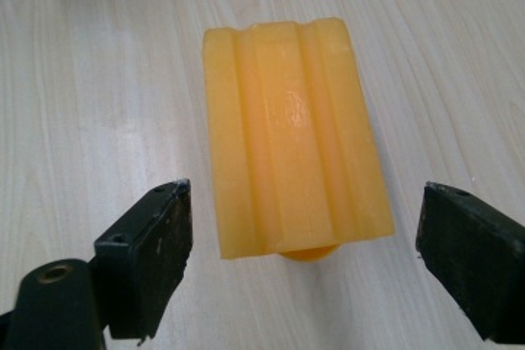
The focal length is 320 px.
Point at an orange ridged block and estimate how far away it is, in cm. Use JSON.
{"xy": [301, 197], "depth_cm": 12.9}
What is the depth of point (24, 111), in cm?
23.3
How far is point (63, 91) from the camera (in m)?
0.238
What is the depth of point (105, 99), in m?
0.237
